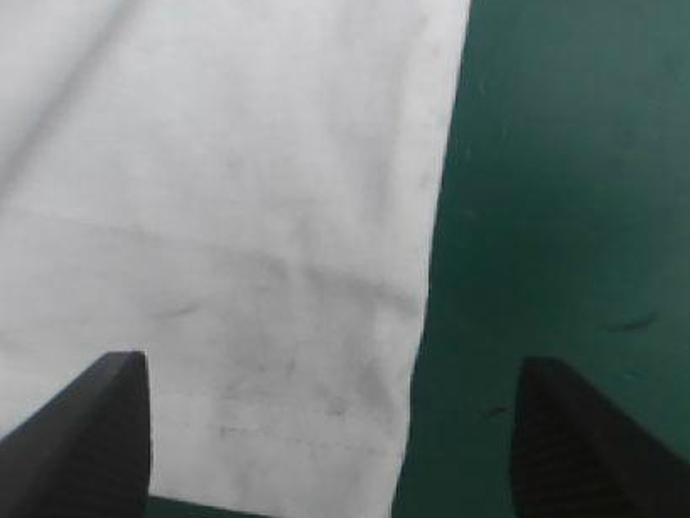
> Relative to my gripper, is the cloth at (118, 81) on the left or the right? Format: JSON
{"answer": "left"}
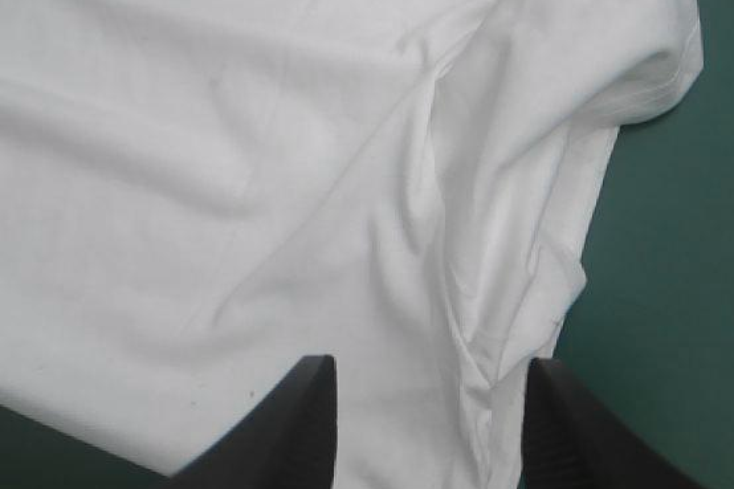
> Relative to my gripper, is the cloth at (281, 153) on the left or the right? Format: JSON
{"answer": "left"}
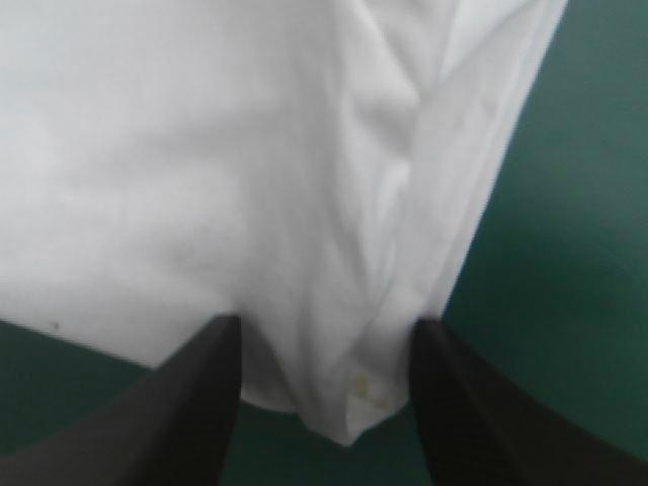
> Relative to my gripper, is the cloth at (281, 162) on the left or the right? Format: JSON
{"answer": "left"}
